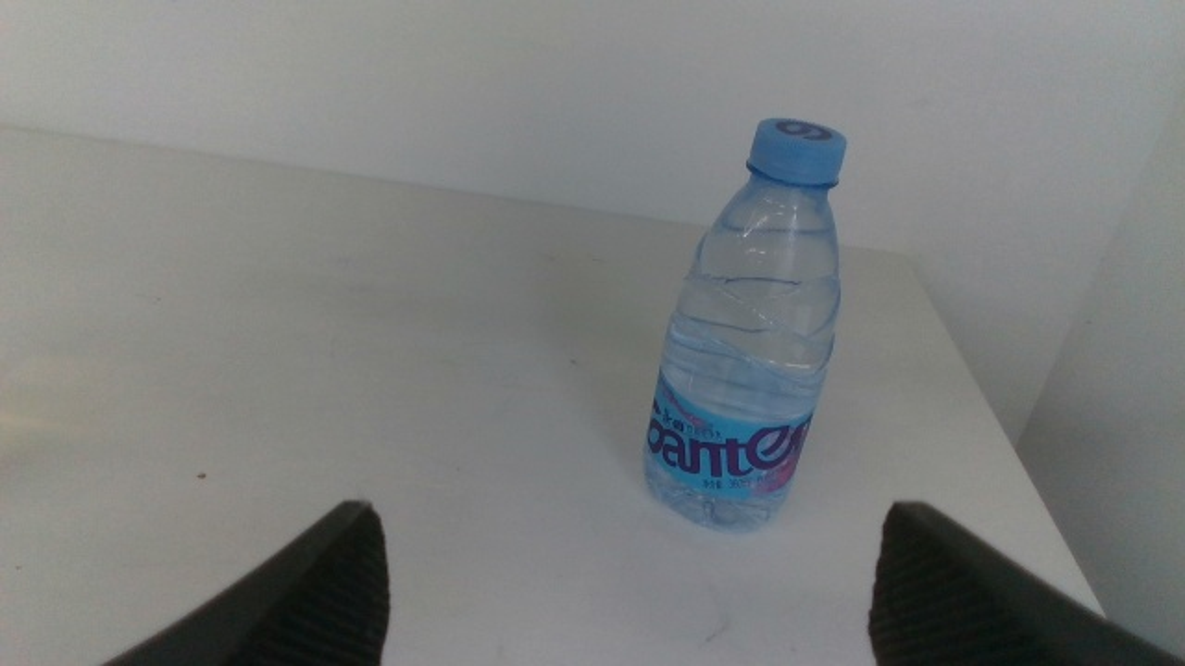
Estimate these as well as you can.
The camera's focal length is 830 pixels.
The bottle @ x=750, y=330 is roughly 59 mm across.
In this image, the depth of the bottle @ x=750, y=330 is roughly 300 mm.
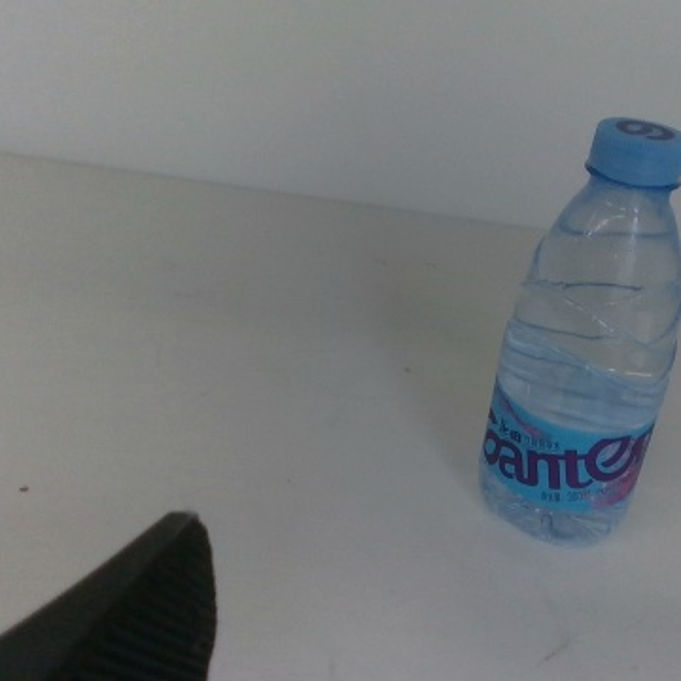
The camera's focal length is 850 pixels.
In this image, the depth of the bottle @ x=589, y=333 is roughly 298 mm.
